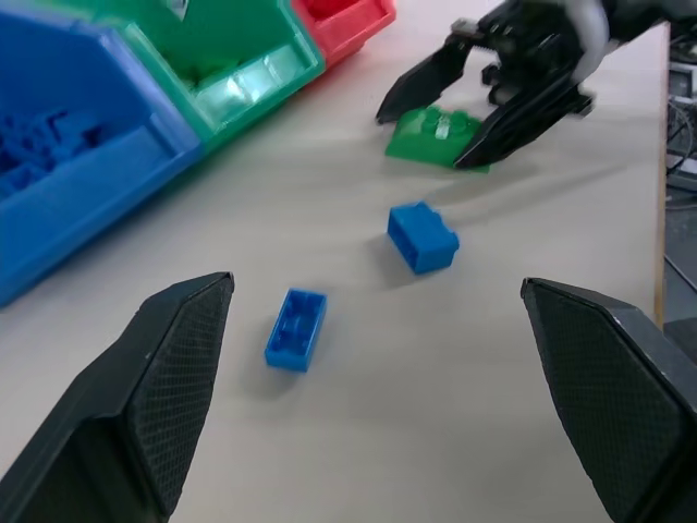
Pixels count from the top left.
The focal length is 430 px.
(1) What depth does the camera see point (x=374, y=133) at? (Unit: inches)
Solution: 11.3 inches
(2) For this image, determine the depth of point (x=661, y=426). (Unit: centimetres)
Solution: 6.0 centimetres
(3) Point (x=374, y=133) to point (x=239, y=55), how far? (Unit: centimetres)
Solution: 12.7 centimetres
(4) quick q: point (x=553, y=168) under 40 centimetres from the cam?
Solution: Yes
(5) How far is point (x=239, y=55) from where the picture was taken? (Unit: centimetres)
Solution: 32.2 centimetres
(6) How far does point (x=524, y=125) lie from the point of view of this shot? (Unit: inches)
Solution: 9.5 inches
